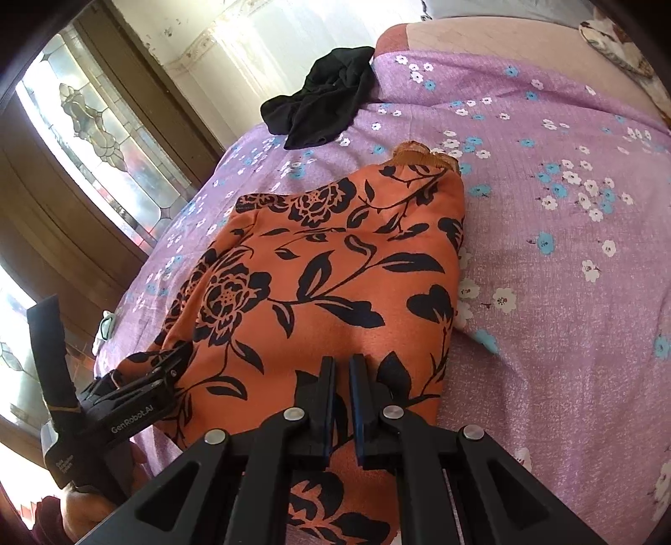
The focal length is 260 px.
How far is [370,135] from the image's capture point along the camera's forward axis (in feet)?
1.196

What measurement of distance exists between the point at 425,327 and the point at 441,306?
15mm

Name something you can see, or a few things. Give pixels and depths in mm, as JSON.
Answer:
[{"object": "black cloth", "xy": [323, 101], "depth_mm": 417}]

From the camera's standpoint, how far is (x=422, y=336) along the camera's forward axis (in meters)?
0.109

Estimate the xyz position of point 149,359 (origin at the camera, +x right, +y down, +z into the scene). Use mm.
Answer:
(-147, 51, 155)

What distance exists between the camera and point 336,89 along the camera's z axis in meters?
0.454

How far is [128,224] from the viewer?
27.18 inches

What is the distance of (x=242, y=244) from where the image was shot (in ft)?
0.685

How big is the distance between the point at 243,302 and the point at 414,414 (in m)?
0.127

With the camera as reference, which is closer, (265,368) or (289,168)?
(265,368)

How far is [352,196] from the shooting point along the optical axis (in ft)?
0.681

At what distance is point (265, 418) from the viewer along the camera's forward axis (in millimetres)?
111

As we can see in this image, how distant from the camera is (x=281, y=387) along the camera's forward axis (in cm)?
11.9

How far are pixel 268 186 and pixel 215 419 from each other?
373 mm

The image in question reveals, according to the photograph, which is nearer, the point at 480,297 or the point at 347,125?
the point at 480,297

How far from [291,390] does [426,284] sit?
0.274 feet

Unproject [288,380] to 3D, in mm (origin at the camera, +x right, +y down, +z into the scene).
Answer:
(-25, 42, 120)

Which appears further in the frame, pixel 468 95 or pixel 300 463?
pixel 468 95
